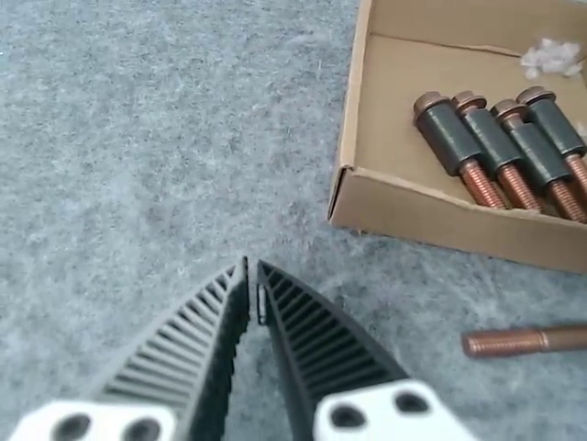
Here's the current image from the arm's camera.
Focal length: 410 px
1. If you measured from the camera, how much farther would point (7, 70) be than point (492, 349)? Measure in centimetres.
7.1 cm
2. If you measured from the camera, how much farther would point (358, 275) be than point (326, 383)? Measure in centimetres.
9.7 cm
3. If you measured from the camera, how much farther would point (2, 67) be than point (559, 175)? Measure in centimetres.
3.9 cm
4. What's the spatial distance between point (2, 67) and point (7, 70)? Measure in centimetres.
0.5 cm
5. Can you tell how far point (302, 51) is from the camera? Measure in centimetres.
26.1 cm
